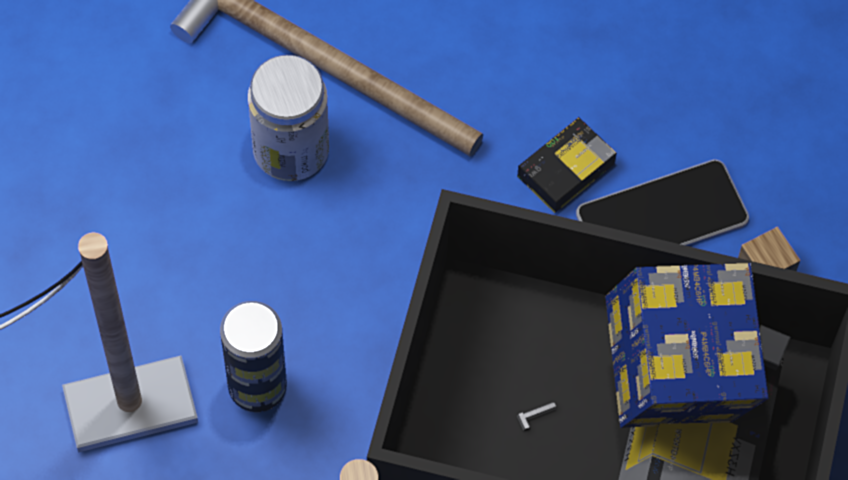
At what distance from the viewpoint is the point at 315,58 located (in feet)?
7.964

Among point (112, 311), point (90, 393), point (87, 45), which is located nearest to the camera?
point (112, 311)

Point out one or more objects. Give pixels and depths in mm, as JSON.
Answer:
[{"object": "block", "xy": [772, 346], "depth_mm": 2219}, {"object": "jar", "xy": [289, 118], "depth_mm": 2284}]

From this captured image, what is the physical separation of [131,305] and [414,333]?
0.949 ft

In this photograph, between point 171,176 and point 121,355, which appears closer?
point 121,355

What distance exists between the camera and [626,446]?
224.3 cm

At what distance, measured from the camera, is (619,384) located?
2.192 m

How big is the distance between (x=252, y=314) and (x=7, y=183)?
334 mm

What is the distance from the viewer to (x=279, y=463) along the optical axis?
2.274 m

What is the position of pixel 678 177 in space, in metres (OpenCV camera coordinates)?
(0.238, -0.058, 2.393)

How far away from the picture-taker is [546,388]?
2305mm

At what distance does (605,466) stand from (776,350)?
7.37 inches

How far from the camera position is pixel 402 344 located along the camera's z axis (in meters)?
2.194

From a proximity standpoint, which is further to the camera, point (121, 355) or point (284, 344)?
point (284, 344)

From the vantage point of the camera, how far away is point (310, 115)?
2294 mm

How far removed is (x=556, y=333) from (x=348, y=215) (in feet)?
0.737

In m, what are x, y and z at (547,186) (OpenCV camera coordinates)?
(0.114, -0.049, 2.369)

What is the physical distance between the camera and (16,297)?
2.339 meters
